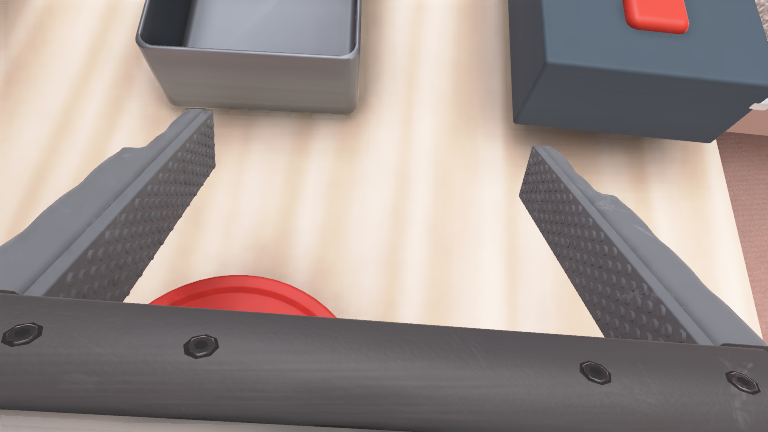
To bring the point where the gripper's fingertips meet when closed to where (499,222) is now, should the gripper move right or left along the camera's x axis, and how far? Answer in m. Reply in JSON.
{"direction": "right", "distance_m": 0.067}

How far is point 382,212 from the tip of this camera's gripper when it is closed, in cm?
6.7

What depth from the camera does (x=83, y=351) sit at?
0.07m

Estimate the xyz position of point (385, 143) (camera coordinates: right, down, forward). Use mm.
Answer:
(1, -42, 287)

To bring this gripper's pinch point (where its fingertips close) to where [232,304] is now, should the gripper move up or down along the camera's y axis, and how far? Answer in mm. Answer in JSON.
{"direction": "down", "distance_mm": 59}

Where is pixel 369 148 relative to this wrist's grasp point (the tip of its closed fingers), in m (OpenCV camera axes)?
(-0.004, -0.014, 0.078)

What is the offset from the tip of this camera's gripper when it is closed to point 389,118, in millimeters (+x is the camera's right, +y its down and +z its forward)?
(7, -33, 87)

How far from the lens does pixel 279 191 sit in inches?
10.64

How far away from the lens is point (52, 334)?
0.228 feet

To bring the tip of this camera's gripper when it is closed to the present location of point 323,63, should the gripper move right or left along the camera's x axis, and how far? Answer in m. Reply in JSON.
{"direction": "left", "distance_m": 0.026}

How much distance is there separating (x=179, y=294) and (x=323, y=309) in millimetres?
55

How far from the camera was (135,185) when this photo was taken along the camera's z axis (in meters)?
0.13

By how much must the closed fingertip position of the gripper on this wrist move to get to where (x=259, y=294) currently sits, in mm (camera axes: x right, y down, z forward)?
(-44, 55, -14)

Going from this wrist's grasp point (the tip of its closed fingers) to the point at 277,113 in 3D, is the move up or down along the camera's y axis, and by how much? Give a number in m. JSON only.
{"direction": "up", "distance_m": 0.035}

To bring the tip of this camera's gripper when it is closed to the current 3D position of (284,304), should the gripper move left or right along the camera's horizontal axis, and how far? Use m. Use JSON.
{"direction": "left", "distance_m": 0.034}

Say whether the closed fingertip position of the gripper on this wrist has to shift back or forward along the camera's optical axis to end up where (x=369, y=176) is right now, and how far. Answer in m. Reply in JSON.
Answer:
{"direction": "forward", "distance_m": 0.071}

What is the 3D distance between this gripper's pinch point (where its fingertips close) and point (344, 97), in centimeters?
8.1

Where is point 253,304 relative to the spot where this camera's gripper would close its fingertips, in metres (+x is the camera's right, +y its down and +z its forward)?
(-0.046, 0.059, -0.015)
